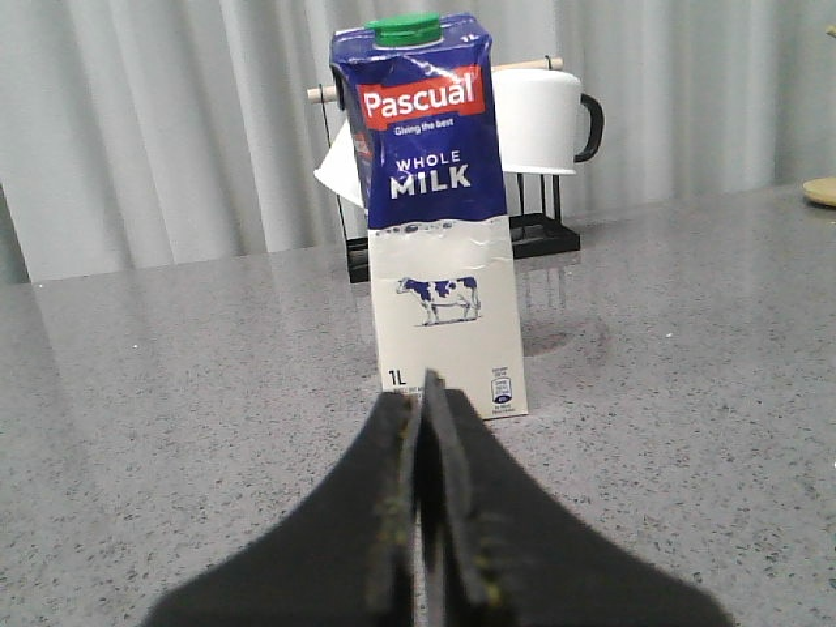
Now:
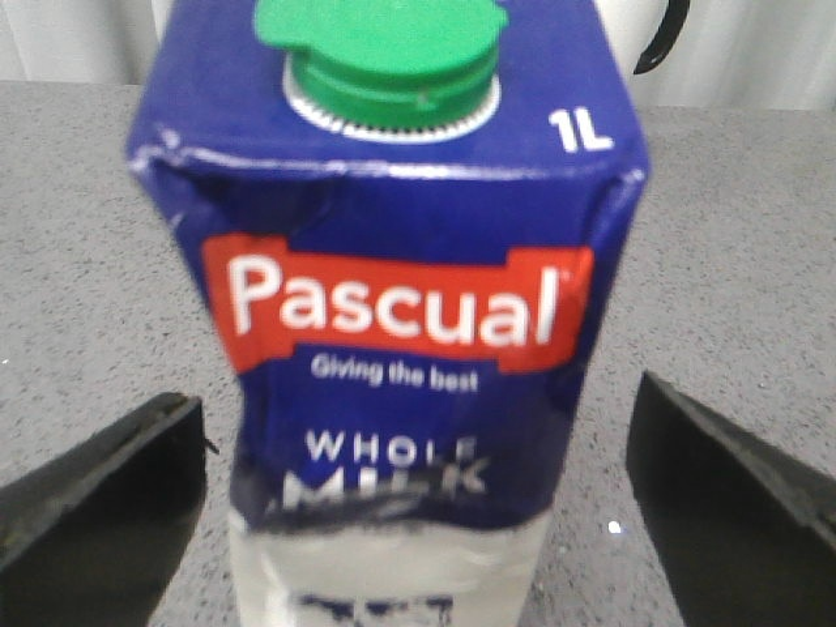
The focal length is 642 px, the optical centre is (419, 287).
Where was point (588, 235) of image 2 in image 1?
[477, 61]
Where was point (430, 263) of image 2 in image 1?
[427, 79]
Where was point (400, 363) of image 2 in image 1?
[425, 121]
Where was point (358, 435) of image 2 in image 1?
[415, 158]
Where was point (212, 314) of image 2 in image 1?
[361, 112]
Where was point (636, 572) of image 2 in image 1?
[616, 370]
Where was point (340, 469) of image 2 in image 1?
[410, 174]
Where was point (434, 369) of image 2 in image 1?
[436, 120]
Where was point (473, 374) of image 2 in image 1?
[450, 118]
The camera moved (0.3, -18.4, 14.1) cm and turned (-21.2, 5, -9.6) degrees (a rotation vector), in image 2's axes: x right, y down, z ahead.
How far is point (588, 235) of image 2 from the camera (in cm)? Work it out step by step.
In image 1: (477, 61)
Lens distortion: small
Without the rotation = (477, 61) rotated by (21.2, -5, 9.6) degrees = (496, -246)
Parallax in y = -246 - 235 = -481 px
Pixels from centre = -246 - 287 = -533 px
Depth = (focal length * move down - pixels from centre * move ahead) / parallax = (642 * (-18.4) - (-533) * 14.1) / (-481) = (-11812.8 - (-7515.3)) / (-481) = -4297.5 / (-481) = 8.9 cm
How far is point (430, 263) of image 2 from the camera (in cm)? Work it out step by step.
In image 1: (427, 79)
Lens distortion: small
Without the rotation = (427, 79) rotated by (21.2, -5, 9.6) degrees = (432, -234)
Parallax in y = -234 - 263 = -497 px
Pixels from centre = -234 - 287 = -521 px
Depth = (focal length * move down - pixels from centre * move ahead) / parallax = (642 * (-18.4) - (-521) * 14.1) / (-497) = (-11812.8 - (-7346.1)) / (-497) = -4466.7 / (-497) = 9.0 cm
